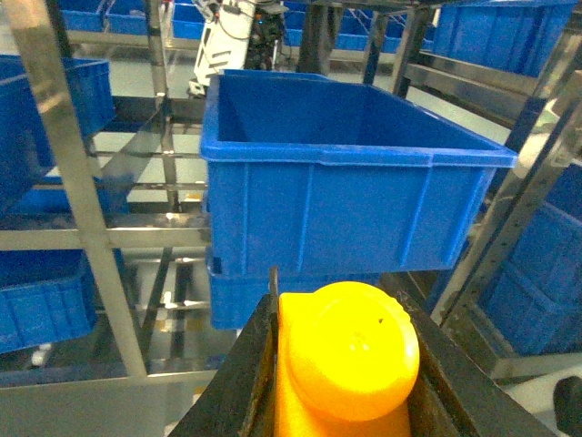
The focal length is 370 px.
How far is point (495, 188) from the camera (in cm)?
64.0
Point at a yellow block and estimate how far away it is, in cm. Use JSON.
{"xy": [350, 360], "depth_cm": 6.7}
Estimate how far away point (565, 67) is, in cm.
52.2
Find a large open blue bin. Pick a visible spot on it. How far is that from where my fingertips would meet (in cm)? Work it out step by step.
Where the fingertips would meet: pixel (330, 309), depth ≈ 10.0 cm
Large open blue bin: pixel (355, 195), depth ≈ 40.8 cm
Ahead = object depth - fingertip depth = 40.8 - 10.0 = 30.8 cm
Right of the fingertips ≈ 5.4 cm
Down from the fingertips ≈ -5.8 cm
Distance = √(ahead² + right² + down²) = √(30.8² + 5.4² + (-5.8)²) = 31.8 cm
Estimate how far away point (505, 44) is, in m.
0.942
